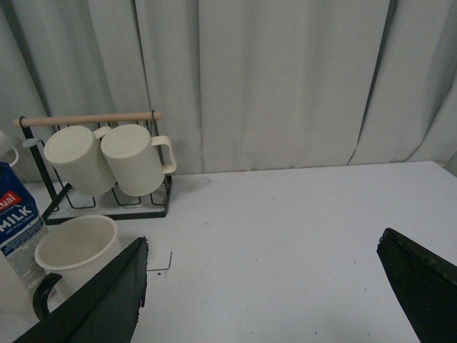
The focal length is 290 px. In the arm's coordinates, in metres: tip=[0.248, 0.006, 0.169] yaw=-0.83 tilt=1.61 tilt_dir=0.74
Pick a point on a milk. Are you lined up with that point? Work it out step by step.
Milk: at (18, 222)
Where the gripper would land, going straight down: below the picture
Gap right in the picture: about -0.246 m
Gap up in the picture: about 0.172 m
Picture right, in the arm's axes = (cos(yaw), sin(yaw)) = (cos(-0.83), sin(-0.83)) = (0.675, -0.738)
Picture up, in the arm's axes = (-sin(yaw), cos(yaw)) = (0.738, 0.675)
Move = gap right * picture right + gap up * picture up = -0.246 * (0.675, -0.738) + 0.172 * (0.738, 0.675) = (-0.039, 0.298) m
Goal = tip + move = (0.248, 0.006) + (-0.039, 0.298) = (0.209, 0.304) m
Length of the move = sqrt((-0.039)^2 + 0.298^2) = 0.301 m
Lined up (within 0.02 m)? 0.301 >= 0.02, so no
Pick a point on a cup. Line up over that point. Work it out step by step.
Cup: at (75, 246)
Where the gripper would land, going straight down: below the picture
Gap right in the picture: about -0.226 m
Gap up in the picture: about 0.219 m
Picture right, in the arm's axes = (cos(yaw), sin(yaw)) = (cos(-0.83), sin(-0.83)) = (0.675, -0.738)
Picture up, in the arm's axes = (-sin(yaw), cos(yaw)) = (0.738, 0.675)
Move = gap right * picture right + gap up * picture up = -0.226 * (0.675, -0.738) + 0.219 * (0.738, 0.675) = (0.009, 0.315) m
Goal = tip + move = (0.248, 0.006) + (0.009, 0.315) = (0.257, 0.321) m
Length of the move = sqrt(0.009^2 + 0.315^2) = 0.315 m
Lined up before moving (within 0.02 m)? 0.315 >= 0.02, so no
